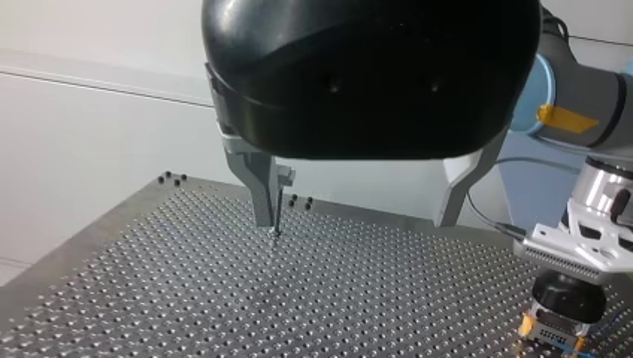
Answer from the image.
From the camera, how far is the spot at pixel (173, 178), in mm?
Roughly 841 mm from the viewpoint.
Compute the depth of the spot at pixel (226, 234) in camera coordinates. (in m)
Depth: 0.672 m.
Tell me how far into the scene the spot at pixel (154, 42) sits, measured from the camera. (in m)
1.459 m or so.
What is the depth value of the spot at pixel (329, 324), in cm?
It's about 51.8 cm away.
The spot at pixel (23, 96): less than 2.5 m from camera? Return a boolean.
true
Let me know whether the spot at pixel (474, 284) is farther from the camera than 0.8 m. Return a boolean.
false
